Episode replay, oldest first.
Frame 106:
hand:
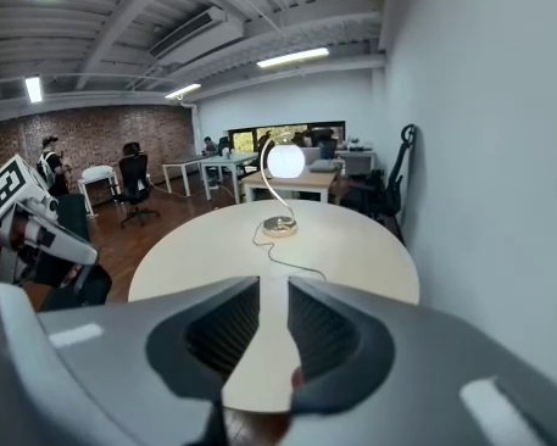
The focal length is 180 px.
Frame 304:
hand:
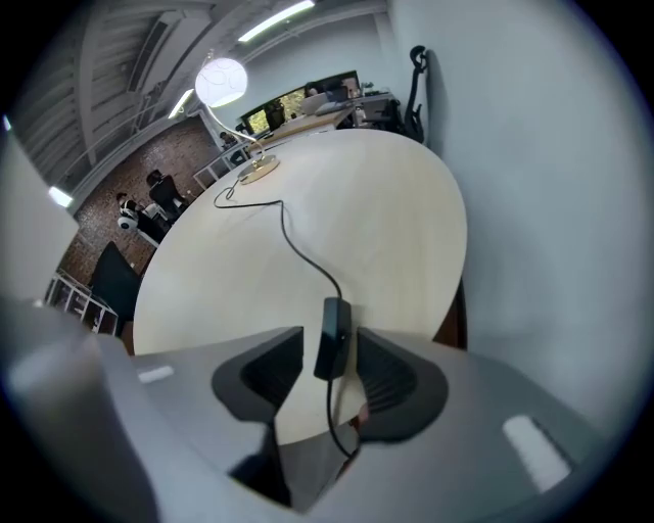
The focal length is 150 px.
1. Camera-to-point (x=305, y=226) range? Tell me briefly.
Maybe 0.22 metres.
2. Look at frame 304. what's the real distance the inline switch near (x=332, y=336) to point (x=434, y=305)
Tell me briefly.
~0.09 metres
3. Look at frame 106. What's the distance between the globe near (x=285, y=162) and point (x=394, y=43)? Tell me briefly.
Best guess: 2.65 metres.
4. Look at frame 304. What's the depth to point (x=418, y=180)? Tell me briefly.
Estimated at 0.21 metres.
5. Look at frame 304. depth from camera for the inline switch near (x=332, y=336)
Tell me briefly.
It's roughly 0.10 metres from the lens.
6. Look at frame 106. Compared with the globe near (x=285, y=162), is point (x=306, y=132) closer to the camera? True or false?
False
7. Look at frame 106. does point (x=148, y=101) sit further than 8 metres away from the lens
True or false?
False
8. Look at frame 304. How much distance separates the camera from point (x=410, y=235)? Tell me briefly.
Depth: 0.16 metres.
